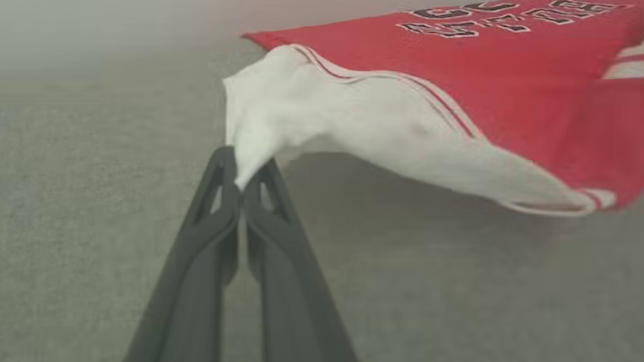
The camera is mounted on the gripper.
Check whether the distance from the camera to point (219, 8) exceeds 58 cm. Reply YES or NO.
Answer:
NO
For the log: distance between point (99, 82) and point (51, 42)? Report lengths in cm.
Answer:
22.5 cm
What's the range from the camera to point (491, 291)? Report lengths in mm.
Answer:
182 mm
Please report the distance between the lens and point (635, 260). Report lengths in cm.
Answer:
19.7 cm
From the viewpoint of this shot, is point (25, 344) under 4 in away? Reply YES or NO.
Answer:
NO
